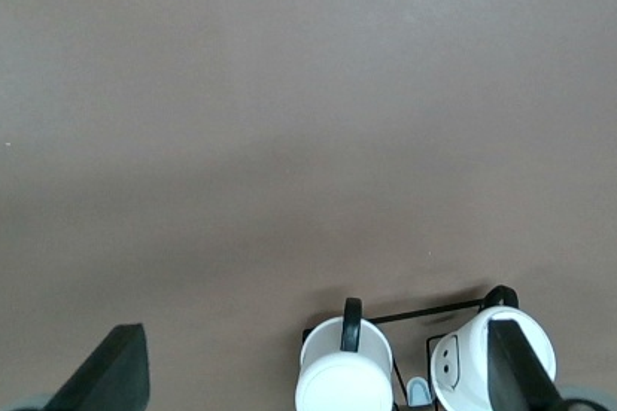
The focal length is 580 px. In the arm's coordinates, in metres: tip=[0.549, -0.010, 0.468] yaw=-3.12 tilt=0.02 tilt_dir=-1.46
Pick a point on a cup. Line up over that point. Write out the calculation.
Cup: at (345, 387)
Going straight down, the gripper lands at: (344, 136)
Offset right in the image ≈ -0.001 m
Offset up in the image ≈ -0.212 m
Image right, in the arm's axes = (cos(yaw), sin(yaw)) = (cos(-3.12), sin(-3.12)) = (-1.000, -0.022)
Image up, in the arm's axes = (-sin(yaw), cos(yaw)) = (0.022, -1.000)
Move = offset right × image right + offset up × image up = -0.001 × (-1.000, -0.022) + (-0.212) × (0.022, -1.000) = (-0.004, 0.212) m
Goal = tip + move = (0.549, -0.010) + (-0.004, 0.212) = (0.545, 0.202) m
Length of the move = √((-0.004)² + 0.212²) = 0.212 m
Already lined up (within 0.02 m)? 0.212 ≥ 0.02, so no
